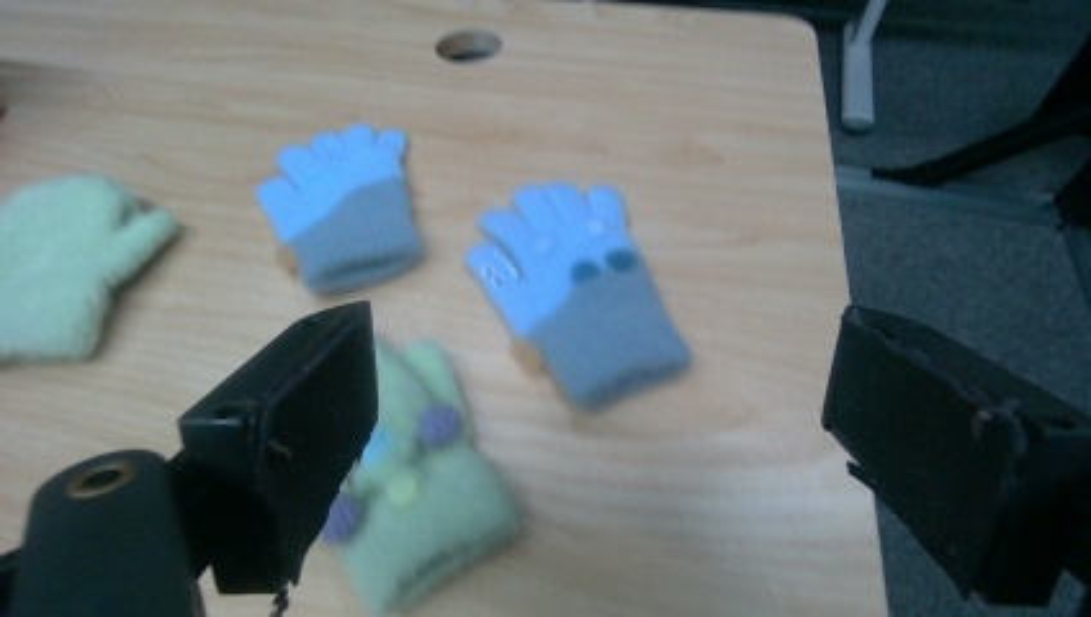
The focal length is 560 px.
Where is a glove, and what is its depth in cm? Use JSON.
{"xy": [562, 276], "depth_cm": 26.0}
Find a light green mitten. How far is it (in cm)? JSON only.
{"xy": [81, 235], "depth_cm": 27.3}
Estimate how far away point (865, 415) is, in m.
0.08
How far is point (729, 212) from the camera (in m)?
0.30
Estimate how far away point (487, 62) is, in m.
0.40
